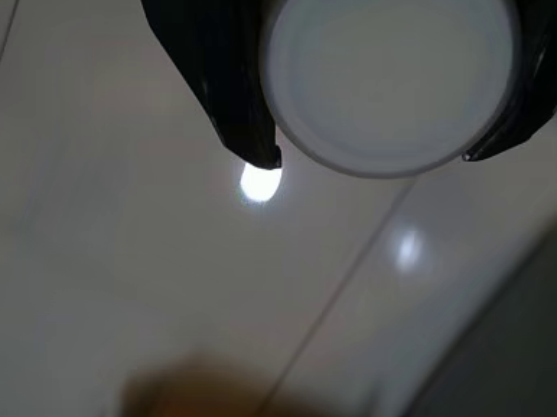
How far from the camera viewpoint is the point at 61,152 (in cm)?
91.0

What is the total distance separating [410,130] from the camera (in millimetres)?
82

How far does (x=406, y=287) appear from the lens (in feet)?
2.958

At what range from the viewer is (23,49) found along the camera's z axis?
34.40 inches

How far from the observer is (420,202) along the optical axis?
85.1 centimetres

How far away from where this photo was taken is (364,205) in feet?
2.836

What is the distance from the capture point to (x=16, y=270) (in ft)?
3.268

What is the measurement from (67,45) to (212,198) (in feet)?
1.002

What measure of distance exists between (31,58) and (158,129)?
21.2cm

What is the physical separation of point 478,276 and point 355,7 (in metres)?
0.870

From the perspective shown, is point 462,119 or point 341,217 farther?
point 341,217

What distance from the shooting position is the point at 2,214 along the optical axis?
3.152 ft

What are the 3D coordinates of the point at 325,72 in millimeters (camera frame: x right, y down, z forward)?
(6, -18, 78)

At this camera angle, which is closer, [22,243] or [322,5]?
[322,5]

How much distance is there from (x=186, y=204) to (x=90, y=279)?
0.739 ft

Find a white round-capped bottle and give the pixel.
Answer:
(388, 58)

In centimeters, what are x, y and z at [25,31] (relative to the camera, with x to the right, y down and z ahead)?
(-36.8, -25.9, 86.6)
